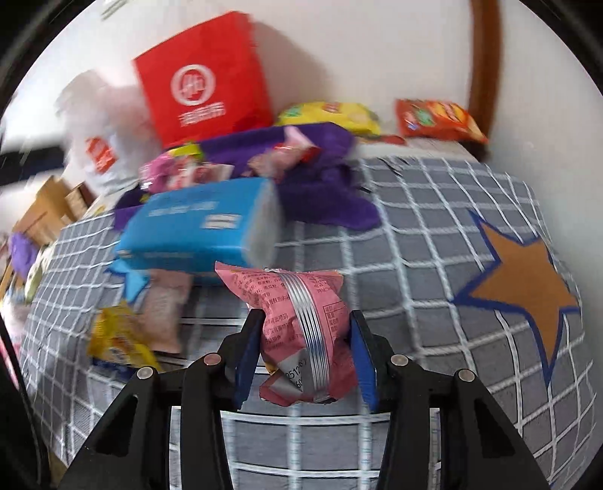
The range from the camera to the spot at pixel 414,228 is 0.21m.
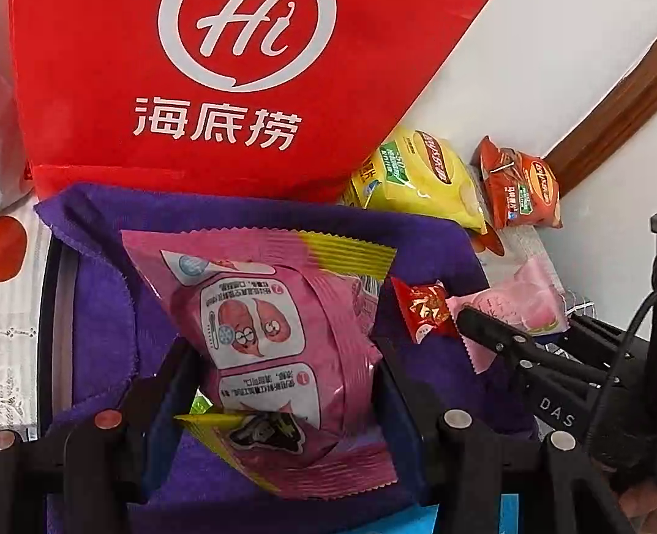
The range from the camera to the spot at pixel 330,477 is 0.11m.
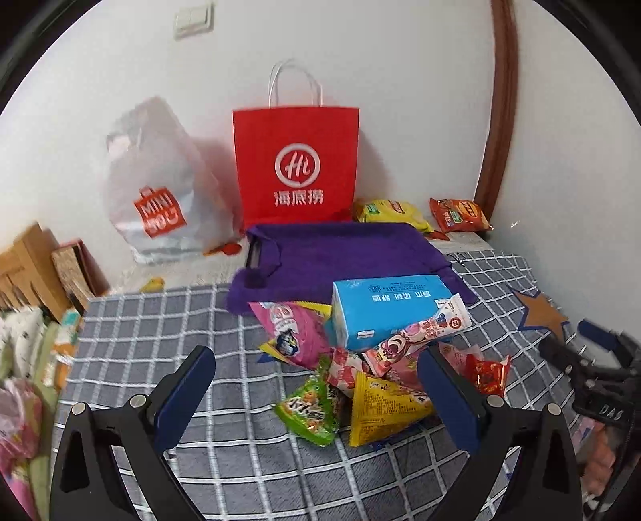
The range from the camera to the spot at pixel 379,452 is 0.18m.
